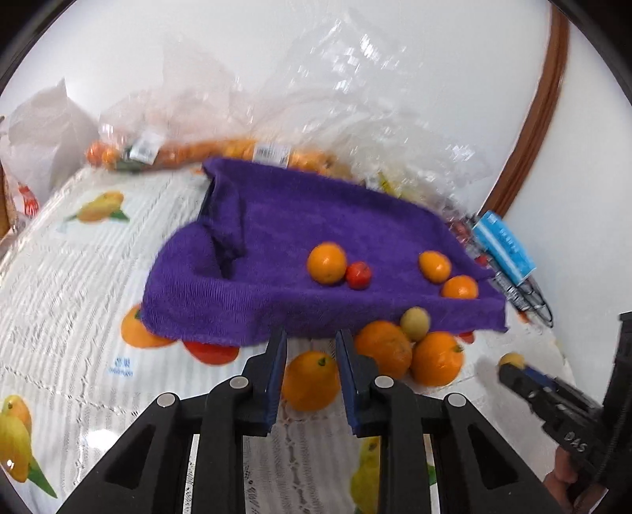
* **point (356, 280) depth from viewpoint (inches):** 7.8
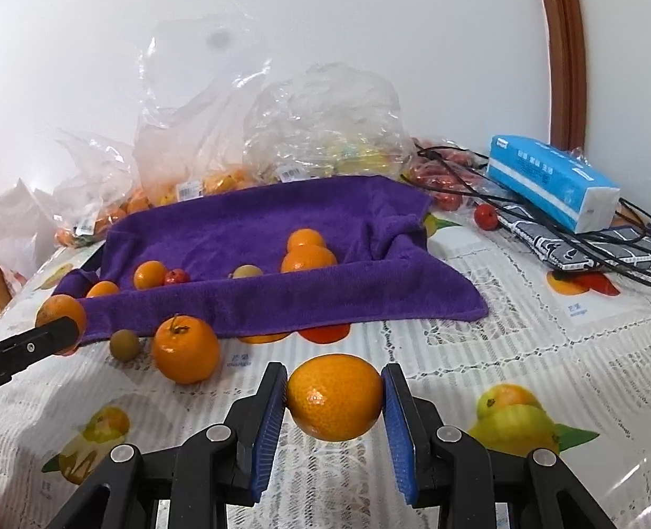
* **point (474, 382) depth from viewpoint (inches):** 6.4
